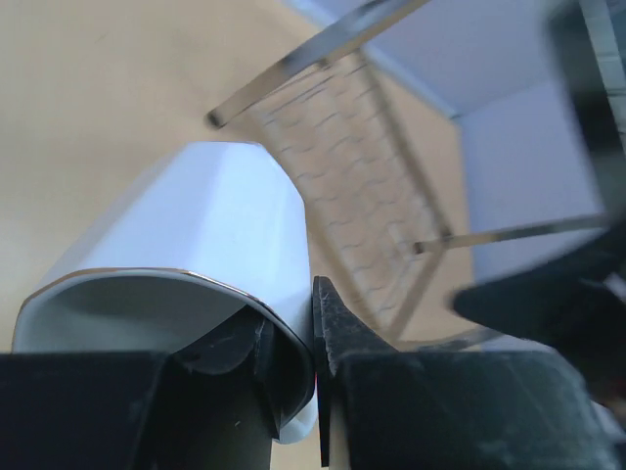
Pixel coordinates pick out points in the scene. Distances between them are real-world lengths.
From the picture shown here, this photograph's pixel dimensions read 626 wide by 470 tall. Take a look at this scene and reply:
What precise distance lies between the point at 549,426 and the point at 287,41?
75.2 cm

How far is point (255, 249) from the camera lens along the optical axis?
0.109m

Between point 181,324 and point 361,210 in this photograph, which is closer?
point 181,324

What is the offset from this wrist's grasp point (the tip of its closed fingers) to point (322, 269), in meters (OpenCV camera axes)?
(0.016, 0.027, 0.421)

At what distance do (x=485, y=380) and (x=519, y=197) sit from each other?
95.2 cm

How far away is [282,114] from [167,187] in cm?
50.5

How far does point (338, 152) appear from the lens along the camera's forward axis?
2.179 ft

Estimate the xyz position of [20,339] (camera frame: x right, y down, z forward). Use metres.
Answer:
(-0.078, 0.026, 0.100)

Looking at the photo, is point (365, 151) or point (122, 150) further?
point (365, 151)

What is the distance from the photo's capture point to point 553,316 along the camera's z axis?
0.214 m

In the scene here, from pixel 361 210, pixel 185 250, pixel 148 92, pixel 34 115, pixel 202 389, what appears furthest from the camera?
pixel 361 210

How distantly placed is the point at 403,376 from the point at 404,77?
2.895 ft

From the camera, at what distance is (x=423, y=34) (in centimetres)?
70.8

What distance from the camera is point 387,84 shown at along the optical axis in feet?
2.728

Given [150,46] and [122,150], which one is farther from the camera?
[150,46]

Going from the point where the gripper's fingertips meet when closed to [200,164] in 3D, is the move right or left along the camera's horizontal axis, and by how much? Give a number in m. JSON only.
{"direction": "left", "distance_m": 0.035}

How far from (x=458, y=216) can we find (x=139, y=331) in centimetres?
91.7

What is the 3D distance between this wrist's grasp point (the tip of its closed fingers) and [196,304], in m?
0.042

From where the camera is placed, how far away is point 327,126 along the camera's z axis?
2.165 ft

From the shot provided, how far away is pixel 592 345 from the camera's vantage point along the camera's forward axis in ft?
0.655

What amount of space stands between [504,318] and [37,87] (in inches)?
18.32

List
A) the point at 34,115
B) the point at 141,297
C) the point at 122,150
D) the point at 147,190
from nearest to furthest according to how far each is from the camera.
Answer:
1. the point at 147,190
2. the point at 141,297
3. the point at 34,115
4. the point at 122,150

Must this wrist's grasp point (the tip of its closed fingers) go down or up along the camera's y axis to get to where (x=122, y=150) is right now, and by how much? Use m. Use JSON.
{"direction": "up", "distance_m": 0.117}

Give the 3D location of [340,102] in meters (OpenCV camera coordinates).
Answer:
(0.046, -0.253, 0.702)

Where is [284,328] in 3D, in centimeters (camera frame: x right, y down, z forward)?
(-0.8, 2.2, 9.8)

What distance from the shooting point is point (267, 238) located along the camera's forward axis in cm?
11.6

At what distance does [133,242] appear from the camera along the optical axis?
9.7 cm
